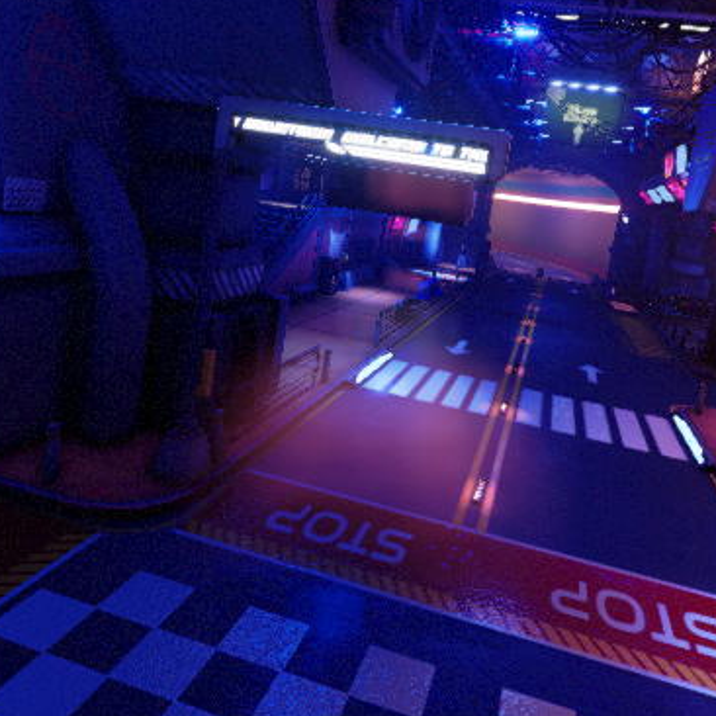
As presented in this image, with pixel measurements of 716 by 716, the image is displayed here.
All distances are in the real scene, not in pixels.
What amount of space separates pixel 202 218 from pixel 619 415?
14771 millimetres

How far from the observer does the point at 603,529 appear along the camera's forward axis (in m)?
13.3

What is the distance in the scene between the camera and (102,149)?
13.3m

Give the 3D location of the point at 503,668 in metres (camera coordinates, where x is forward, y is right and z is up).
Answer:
(9.27, 2.05, -4.12)

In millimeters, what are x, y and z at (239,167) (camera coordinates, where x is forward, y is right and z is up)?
(14794, -2819, 4661)

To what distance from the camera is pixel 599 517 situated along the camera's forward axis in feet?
45.2

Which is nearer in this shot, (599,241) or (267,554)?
(267,554)

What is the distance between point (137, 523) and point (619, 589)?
27.3 feet

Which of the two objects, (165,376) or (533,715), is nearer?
(533,715)

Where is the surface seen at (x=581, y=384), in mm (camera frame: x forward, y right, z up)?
(23995, 8702, -884)

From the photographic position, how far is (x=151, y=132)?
13.9m

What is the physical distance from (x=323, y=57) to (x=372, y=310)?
20814 mm

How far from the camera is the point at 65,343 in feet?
44.5

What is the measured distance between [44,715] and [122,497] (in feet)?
14.2

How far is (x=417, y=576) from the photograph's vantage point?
1105 centimetres

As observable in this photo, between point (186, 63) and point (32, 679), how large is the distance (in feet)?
34.4

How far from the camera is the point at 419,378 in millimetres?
21897

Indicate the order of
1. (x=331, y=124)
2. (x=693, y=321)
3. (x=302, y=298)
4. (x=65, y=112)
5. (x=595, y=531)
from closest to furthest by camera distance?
(x=331, y=124), (x=65, y=112), (x=595, y=531), (x=302, y=298), (x=693, y=321)

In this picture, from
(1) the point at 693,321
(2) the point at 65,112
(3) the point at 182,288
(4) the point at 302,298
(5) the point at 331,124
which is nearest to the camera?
(5) the point at 331,124

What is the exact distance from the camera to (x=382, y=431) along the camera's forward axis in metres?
16.9

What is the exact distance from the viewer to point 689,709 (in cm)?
891

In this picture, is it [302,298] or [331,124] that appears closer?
[331,124]

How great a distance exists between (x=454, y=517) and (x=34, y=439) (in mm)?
8535
